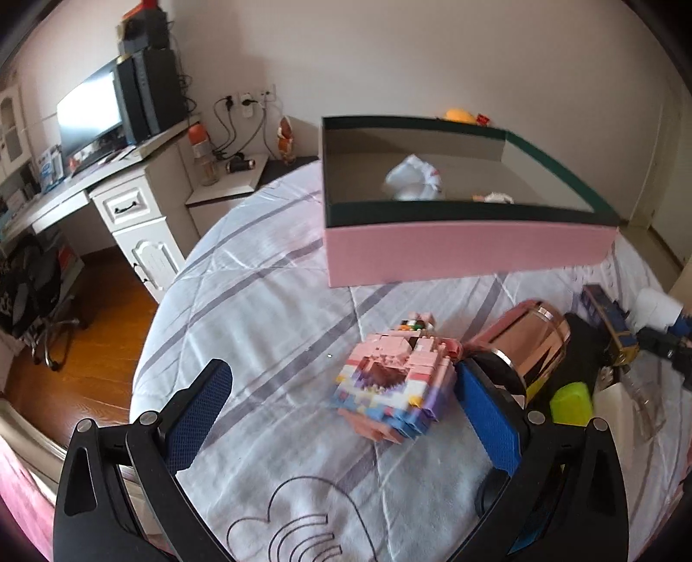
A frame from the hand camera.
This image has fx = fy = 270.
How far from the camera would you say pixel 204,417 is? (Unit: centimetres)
8 cm
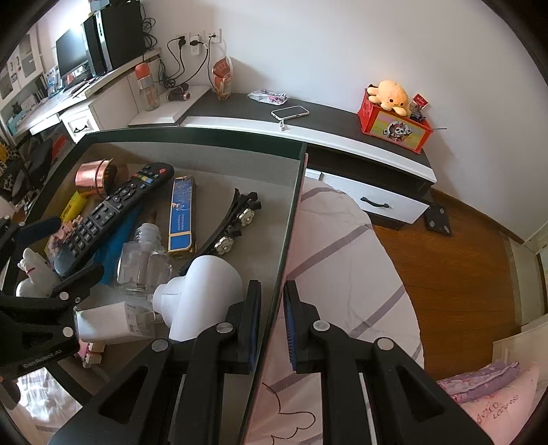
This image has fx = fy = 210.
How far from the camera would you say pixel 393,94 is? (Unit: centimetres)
61 cm
